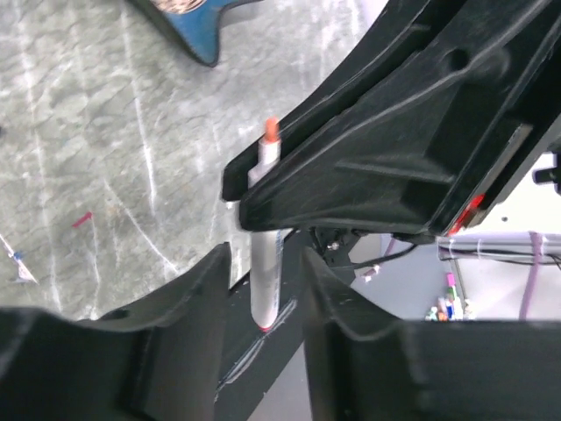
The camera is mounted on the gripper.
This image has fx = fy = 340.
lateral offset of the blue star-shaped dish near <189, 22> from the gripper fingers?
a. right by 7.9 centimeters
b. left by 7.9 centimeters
b
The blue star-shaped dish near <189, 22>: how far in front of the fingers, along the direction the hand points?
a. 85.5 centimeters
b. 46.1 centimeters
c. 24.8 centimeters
c
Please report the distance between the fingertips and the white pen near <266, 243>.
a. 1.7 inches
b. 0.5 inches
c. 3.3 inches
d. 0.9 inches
d
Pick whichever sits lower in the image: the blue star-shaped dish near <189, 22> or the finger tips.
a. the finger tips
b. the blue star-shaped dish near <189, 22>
a
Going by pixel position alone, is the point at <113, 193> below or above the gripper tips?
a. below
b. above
b
